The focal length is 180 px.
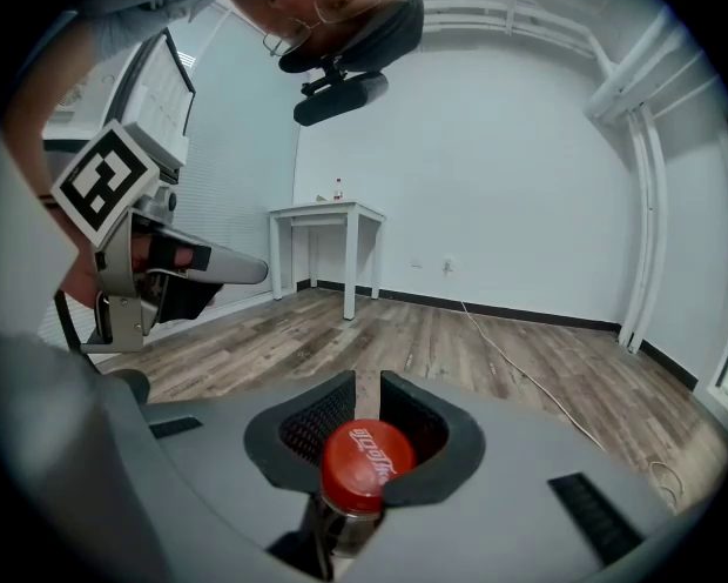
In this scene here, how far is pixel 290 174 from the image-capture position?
141.8 cm

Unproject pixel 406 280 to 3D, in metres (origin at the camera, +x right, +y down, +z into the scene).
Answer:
(0.377, -0.098, 1.529)

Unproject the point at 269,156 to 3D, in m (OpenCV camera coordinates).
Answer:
(-0.803, -1.116, 1.164)

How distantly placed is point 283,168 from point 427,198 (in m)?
1.301

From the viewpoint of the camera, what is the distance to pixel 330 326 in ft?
3.495

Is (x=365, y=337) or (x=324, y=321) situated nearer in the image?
(x=365, y=337)

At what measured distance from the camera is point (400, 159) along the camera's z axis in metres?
1.265

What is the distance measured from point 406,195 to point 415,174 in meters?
0.193

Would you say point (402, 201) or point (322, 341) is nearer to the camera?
point (322, 341)

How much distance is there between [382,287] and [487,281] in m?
0.915

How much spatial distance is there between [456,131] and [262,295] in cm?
211.5

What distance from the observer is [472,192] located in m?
1.123

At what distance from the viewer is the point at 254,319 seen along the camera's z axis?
1.062 metres

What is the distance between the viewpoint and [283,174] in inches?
53.12

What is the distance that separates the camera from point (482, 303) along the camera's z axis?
1.311 metres

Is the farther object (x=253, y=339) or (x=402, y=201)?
(x=402, y=201)

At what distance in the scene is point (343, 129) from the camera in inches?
53.04
